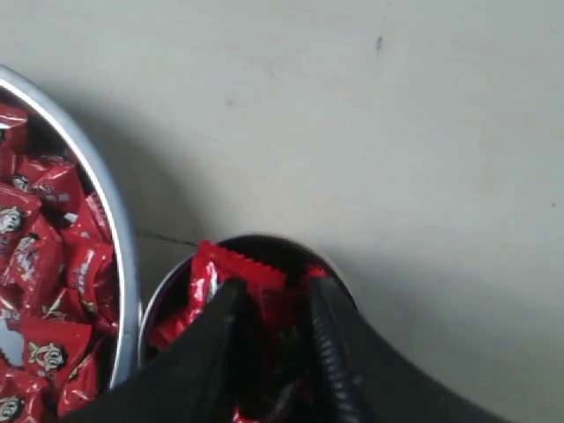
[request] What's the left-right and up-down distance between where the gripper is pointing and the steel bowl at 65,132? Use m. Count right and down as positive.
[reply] [-0.086, -0.033]
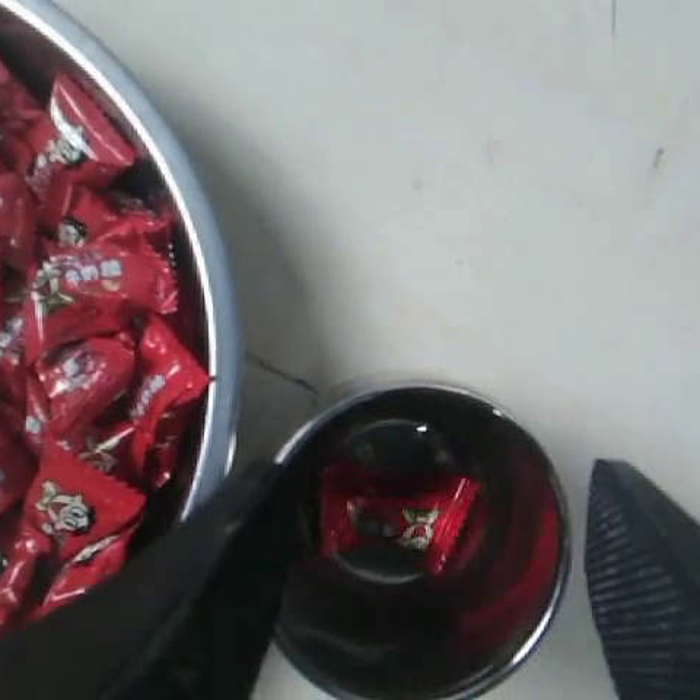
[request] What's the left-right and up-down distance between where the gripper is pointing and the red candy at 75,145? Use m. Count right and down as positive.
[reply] [-0.100, -0.047]
